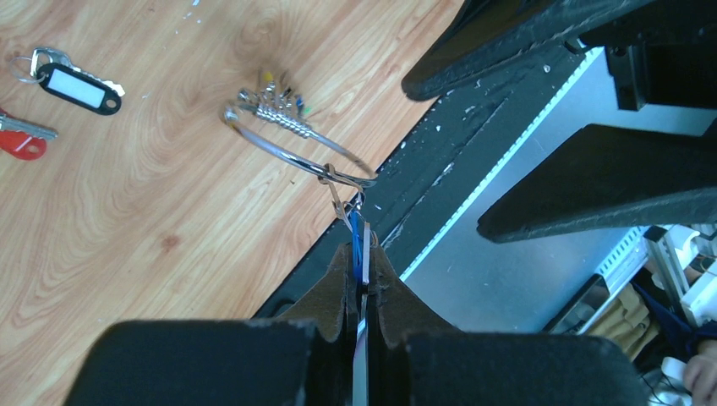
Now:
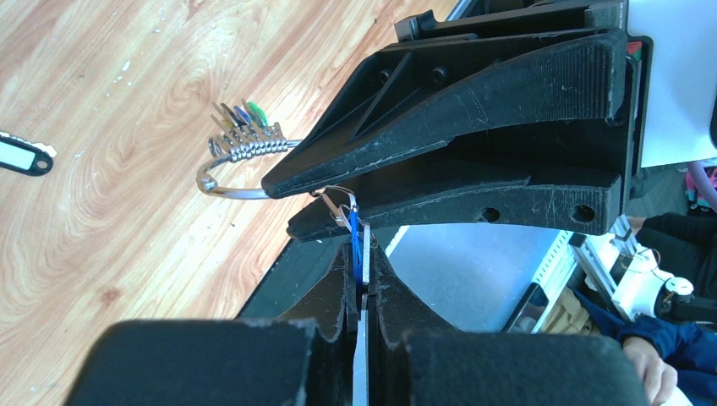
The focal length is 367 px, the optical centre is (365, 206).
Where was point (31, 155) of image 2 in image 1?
[101, 92]
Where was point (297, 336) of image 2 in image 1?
on the gripper
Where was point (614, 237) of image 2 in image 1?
[698, 235]
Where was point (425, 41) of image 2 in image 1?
moved
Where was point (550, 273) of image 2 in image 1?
[615, 266]
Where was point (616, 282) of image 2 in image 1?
[690, 284]
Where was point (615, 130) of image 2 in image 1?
moved
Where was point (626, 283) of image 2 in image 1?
[702, 286]
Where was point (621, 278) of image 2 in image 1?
[695, 280]
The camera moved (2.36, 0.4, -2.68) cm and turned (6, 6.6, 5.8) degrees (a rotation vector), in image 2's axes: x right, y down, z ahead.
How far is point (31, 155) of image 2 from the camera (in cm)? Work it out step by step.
In image 1: (101, 92)
Lens distortion: small
Without the rotation = (101, 92) rotated by (-6, -6.6, -5.8) degrees = (29, 155)
Disparity in x = 29 − 31 = -2 px, too small to triangulate
Depth by eye ≈ 26.9 cm
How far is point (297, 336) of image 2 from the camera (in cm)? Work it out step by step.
In image 1: it moves with the camera, so can't triangulate
Depth by eye ≈ 3.3 cm
